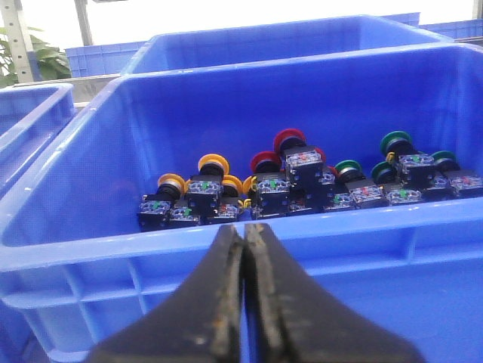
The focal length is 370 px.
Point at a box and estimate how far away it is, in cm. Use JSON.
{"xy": [208, 48], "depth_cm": 73.9}
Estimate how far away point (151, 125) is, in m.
0.46
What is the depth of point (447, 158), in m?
0.46
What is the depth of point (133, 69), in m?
0.49
